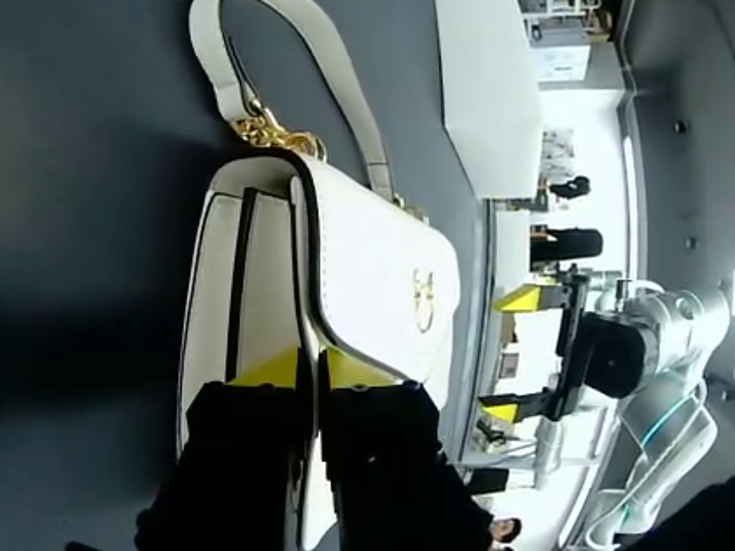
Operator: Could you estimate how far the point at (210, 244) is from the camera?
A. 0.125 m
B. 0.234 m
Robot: A.
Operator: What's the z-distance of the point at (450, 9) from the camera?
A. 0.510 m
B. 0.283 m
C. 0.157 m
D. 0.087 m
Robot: A.
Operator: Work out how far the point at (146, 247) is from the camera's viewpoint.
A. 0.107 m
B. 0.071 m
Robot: A.
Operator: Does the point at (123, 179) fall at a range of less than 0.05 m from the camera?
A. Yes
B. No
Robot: B.
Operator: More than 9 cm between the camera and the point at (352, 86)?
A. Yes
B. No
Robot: A.
